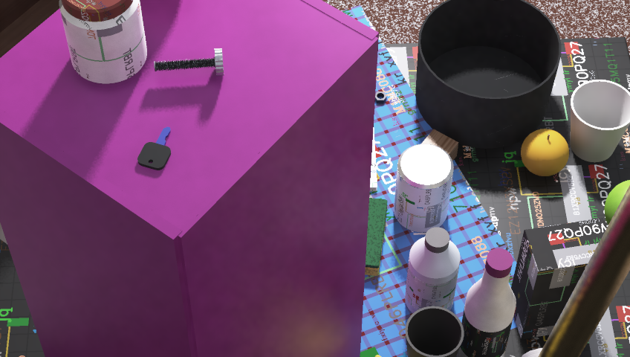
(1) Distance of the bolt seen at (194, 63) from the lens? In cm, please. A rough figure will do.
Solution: 120
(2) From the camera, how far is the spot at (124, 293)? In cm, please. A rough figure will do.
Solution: 127
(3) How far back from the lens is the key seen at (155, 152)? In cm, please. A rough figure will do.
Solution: 116
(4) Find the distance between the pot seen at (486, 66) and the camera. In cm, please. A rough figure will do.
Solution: 201
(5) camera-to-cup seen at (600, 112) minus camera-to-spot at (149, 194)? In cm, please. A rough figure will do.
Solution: 79
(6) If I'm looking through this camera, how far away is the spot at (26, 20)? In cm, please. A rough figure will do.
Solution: 145
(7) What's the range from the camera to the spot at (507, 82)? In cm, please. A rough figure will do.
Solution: 199
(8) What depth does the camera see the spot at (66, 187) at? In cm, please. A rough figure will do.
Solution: 119
